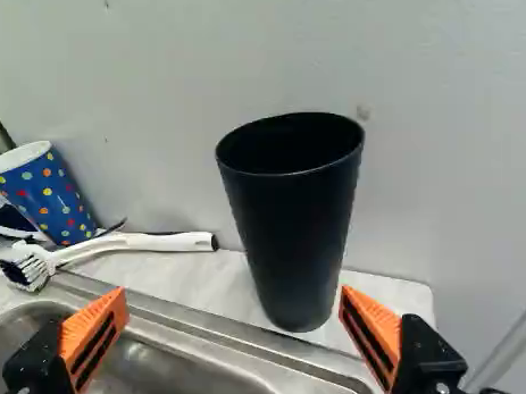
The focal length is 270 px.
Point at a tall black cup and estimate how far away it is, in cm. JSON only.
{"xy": [312, 194], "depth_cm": 14.2}
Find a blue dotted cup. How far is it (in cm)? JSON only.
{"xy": [30, 174], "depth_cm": 33.0}
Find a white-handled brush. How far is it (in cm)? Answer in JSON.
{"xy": [27, 265], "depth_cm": 33.6}
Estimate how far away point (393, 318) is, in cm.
14.1
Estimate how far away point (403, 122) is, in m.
0.185
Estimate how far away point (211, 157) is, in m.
0.273
